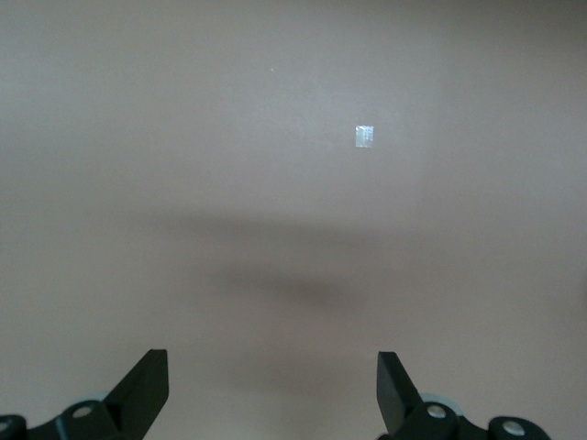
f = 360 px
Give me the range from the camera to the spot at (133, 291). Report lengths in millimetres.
Approximately 568 mm.
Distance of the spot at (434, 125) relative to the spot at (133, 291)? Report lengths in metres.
Roughly 0.526 m in a straight line.
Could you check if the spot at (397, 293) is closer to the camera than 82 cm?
yep
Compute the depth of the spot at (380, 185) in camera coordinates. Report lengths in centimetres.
Its depth is about 52.8 cm.
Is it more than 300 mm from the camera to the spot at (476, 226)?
yep
